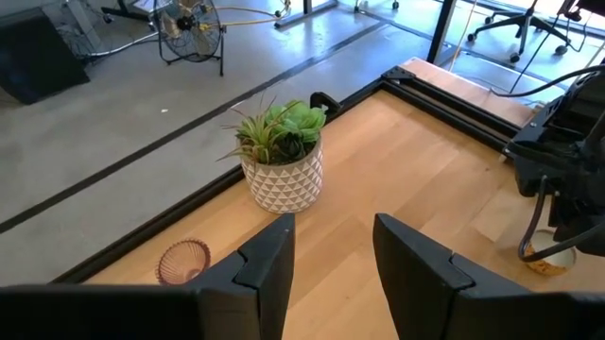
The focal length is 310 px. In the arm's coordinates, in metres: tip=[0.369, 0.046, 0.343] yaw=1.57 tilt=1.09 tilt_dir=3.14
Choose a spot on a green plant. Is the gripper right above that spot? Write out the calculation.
Green plant: pixel (274, 138)
Going straight down, the gripper lands: below the picture
Gap right in the picture ≈ -0.052 m
Gap up in the picture ≈ 0.264 m
Picture right, in the arm's axes = (cos(yaw), sin(yaw)) = (cos(1.57), sin(1.57)) = (0.001, 1.000)
Picture up, in the arm's axes = (-sin(yaw), cos(yaw)) = (-1.000, 0.001)
Move = gap right × picture right + gap up × picture up = -0.052 × (0.001, 1.000) + 0.264 × (-1.000, 0.001) = (-0.264, -0.052) m
Target = tip + move = (0.369, 0.046) + (-0.264, -0.052) = (0.105, -0.006) m
Length of the move = √((-0.264)² + (-0.052)²) = 0.269 m
Lined up (within 0.02 m)? 0.269 ≥ 0.02, so no
